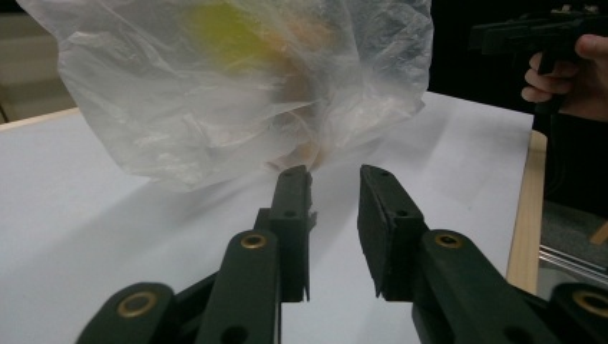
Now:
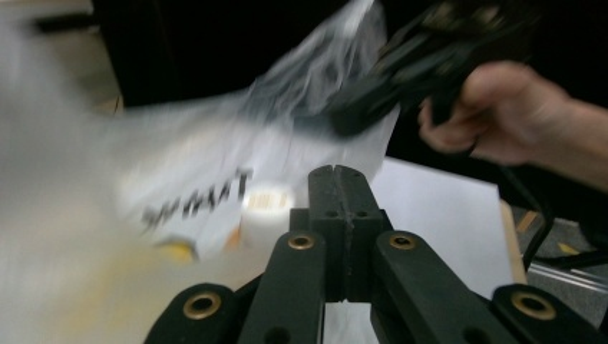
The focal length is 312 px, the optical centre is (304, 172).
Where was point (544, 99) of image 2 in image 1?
out of view
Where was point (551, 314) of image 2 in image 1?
on the gripper
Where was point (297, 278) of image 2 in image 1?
on the gripper
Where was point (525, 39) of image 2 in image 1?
out of view
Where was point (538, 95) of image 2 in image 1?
out of view
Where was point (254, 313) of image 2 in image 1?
on the gripper
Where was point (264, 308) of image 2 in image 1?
on the gripper
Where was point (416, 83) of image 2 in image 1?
moved
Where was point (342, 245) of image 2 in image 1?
on the gripper
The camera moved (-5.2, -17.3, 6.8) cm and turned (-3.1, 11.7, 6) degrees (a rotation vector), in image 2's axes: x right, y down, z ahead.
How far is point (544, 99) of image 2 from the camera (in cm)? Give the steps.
Same point in image 1: out of view, so can't triangulate
Depth: about 18.3 cm
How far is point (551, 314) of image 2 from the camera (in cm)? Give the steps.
Same point in image 1: it moves with the camera, so can't triangulate
Depth: about 5.4 cm
